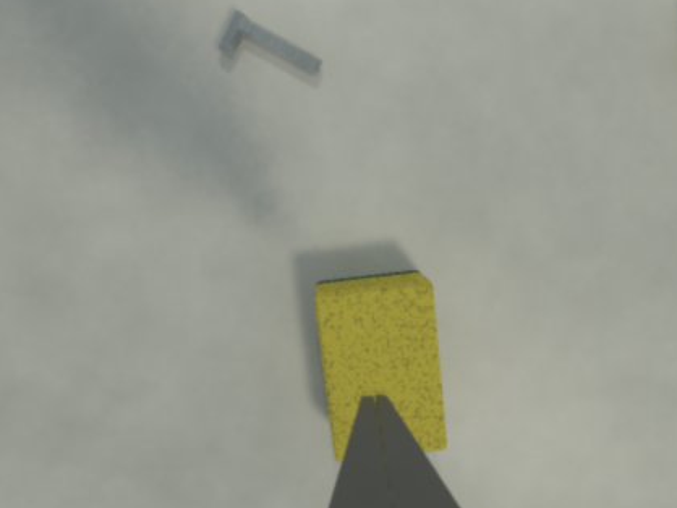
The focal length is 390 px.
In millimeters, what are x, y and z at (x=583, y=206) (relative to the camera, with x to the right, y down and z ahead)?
(138, -27, 218)

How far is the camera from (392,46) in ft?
0.665

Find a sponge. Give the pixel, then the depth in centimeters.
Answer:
(381,351), 19.8 centimeters

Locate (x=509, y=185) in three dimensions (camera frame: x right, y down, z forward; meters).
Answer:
(0.095, -0.039, 0.215)

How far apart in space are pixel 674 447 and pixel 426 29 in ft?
0.945

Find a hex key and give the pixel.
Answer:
(268, 42)

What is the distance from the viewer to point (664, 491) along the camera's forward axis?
24.7 cm

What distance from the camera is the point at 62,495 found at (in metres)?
0.242

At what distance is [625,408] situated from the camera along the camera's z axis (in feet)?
0.779

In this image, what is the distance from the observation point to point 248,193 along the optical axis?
0.214m

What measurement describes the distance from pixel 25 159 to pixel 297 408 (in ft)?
0.683

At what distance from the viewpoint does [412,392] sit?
0.661 ft

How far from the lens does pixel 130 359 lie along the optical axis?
0.750 feet

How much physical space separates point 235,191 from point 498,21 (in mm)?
168

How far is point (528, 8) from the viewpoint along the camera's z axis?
0.201 meters
